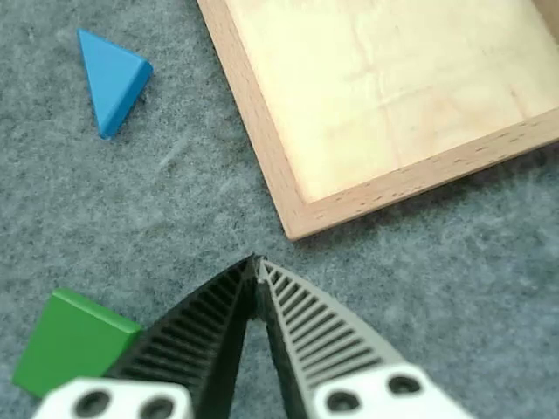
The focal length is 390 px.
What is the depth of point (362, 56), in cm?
14.3
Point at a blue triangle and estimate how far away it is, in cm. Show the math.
Pixel: (112, 78)
Endpoints: (88, 85), (152, 71)
Size in pixels = √((152 − 88)² + (85 − 71)²) = 66 px
Actual size ≈ 2.4 cm
Depth = focal length × actual size ÷ size in pixels = 390 × 2.4 ÷ 66 = 14.2 cm
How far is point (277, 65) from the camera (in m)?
0.15
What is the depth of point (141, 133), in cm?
15.4
